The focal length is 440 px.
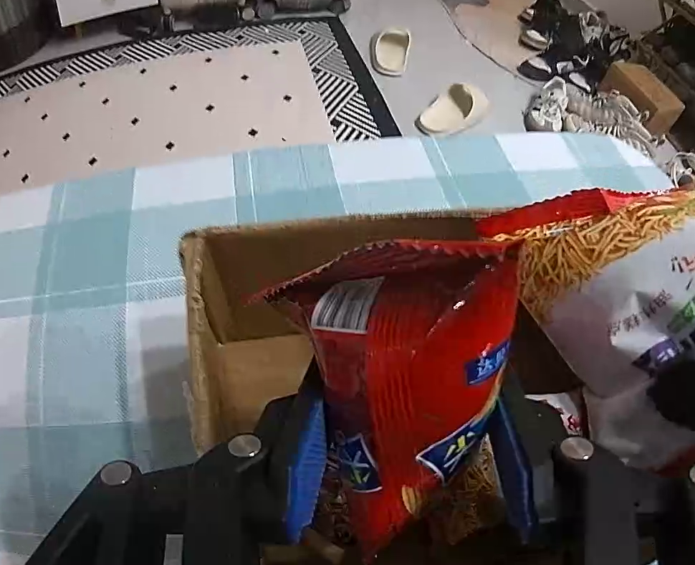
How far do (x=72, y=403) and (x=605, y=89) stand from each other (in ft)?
6.07

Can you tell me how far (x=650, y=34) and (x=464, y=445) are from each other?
6.977 ft

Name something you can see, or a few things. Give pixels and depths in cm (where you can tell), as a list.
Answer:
- red chip bag [418,360]: 9.3 cm
- checked tablecloth [66,267]: 30.4 cm
- open cardboard box [224,345]

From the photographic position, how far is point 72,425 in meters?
0.25

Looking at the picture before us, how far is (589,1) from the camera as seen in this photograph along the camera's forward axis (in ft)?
6.08

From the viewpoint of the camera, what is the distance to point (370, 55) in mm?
1413

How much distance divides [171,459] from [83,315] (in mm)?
126

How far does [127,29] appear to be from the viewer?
141.2cm

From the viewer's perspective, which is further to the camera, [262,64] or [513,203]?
[262,64]

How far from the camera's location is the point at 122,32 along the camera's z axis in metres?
1.41

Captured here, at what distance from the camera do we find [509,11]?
1810 millimetres

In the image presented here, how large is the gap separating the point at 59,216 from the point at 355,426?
13.93 inches

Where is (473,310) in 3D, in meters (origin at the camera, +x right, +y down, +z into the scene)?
(0.027, 0.006, 0.092)

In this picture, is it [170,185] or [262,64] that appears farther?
[262,64]

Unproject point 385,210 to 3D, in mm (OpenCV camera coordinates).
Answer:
(31, -59, 357)

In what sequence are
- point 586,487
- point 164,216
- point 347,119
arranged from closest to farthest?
point 586,487, point 164,216, point 347,119

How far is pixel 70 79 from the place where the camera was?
4.164ft

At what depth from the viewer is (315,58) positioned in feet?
4.51
